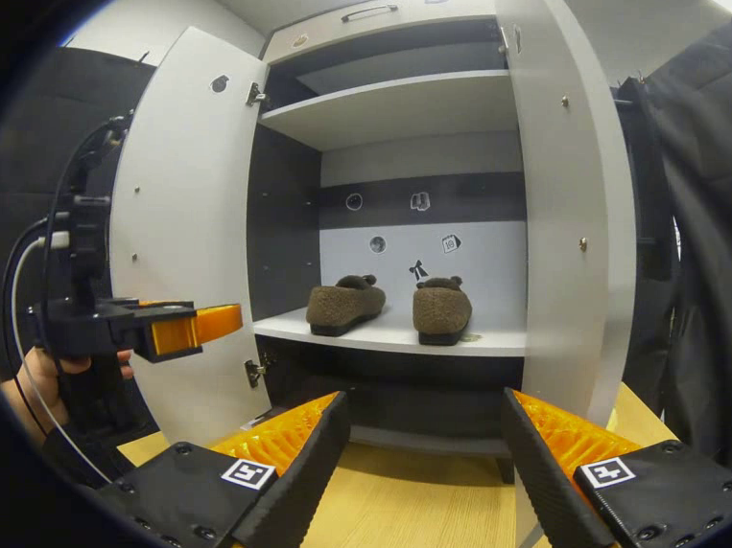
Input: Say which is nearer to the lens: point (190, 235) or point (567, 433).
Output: The nearer one is point (567, 433).
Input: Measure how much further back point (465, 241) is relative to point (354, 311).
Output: 13.2 cm.
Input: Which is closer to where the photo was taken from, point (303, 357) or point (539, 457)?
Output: Going with point (539, 457).
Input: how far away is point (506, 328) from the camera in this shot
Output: Maybe 43.4 cm.
